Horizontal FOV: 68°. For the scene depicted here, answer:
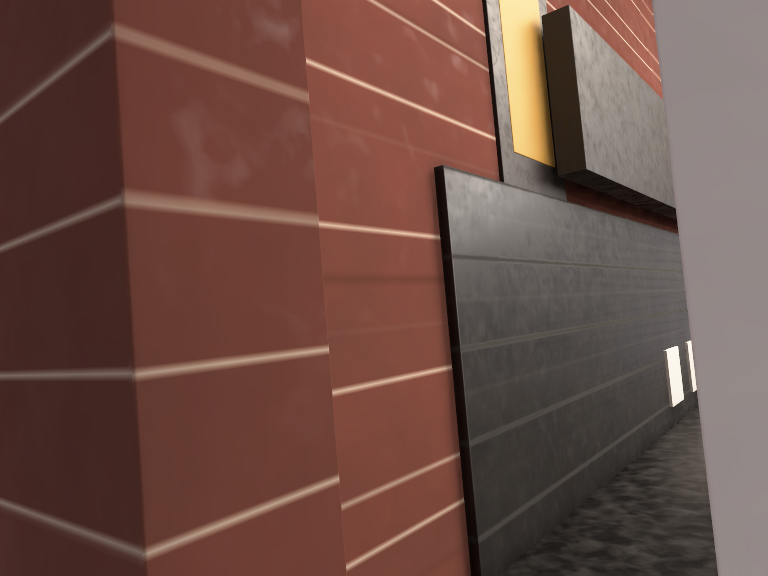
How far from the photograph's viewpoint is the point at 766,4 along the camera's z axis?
0.243 meters

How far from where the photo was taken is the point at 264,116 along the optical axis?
31.4 cm

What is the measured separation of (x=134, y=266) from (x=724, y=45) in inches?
10.87

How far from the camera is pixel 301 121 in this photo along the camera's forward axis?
0.336m

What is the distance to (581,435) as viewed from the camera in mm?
1357

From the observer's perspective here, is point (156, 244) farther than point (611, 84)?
No

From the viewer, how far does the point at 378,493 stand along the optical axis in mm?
806

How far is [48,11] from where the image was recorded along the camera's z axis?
29.2 centimetres

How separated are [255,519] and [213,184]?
6.57 inches

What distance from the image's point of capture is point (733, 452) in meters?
0.252

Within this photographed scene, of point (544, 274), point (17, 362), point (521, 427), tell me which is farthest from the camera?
point (544, 274)

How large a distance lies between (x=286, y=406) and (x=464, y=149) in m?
0.883

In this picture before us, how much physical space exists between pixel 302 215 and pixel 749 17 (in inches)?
9.16

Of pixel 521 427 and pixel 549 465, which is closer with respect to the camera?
pixel 521 427

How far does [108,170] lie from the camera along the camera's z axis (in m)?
0.254

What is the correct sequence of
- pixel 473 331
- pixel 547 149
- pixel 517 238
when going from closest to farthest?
pixel 473 331, pixel 517 238, pixel 547 149

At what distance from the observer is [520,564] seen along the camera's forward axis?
1.035m

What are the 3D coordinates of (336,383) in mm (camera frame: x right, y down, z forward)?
(-63, 127, 763)

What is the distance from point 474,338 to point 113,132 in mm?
830

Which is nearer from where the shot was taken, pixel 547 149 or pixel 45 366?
pixel 45 366

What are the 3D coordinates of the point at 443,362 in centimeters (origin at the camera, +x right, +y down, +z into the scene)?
(10.0, 12.6, 96.7)

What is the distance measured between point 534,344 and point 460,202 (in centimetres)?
37.2

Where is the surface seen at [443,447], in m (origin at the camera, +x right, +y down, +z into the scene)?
(0.098, 0.262, 0.942)
